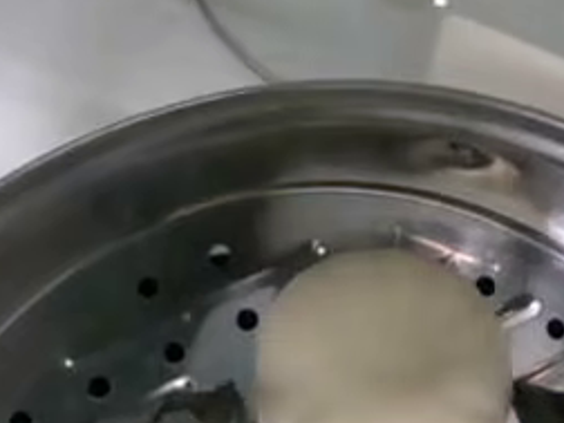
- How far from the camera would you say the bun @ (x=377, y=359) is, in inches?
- 7.9 in.
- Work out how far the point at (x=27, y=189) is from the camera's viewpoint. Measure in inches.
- 6.8 in.
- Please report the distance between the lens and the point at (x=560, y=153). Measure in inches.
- 7.4 in.
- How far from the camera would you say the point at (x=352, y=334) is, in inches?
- 8.0 in.
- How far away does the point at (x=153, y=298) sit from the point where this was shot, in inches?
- 9.4 in.
